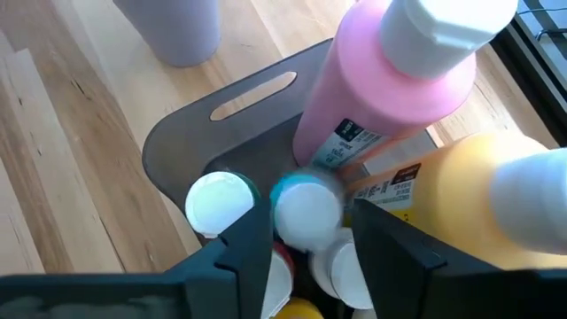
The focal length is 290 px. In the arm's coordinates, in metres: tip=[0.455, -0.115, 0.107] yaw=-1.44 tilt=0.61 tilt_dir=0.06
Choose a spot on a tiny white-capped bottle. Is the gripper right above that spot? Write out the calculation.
Tiny white-capped bottle: pixel (308, 208)
Where the gripper would land: (314, 209)
Gap right in the picture ≈ -0.002 m
Gap up in the picture ≈ 0.000 m
Picture right, in the arm's axes = (cos(yaw), sin(yaw)) = (cos(-1.44), sin(-1.44)) = (0.130, -0.991)
Picture up, in the arm's axes = (-sin(yaw), cos(yaw)) = (0.991, 0.130)
Move = gap right * picture right + gap up * picture up = -0.002 * (0.130, -0.991) + 0.000 * (0.991, 0.130) = (0.000, 0.002) m
Goal = tip + move = (0.455, -0.115) + (0.000, 0.002) = (0.455, -0.113) m
Distance to move = sqrt(0.000^2 + 0.002^2) = 0.002 m
Lined up (within 0.02 m)? 0.002 < 0.02, so yes
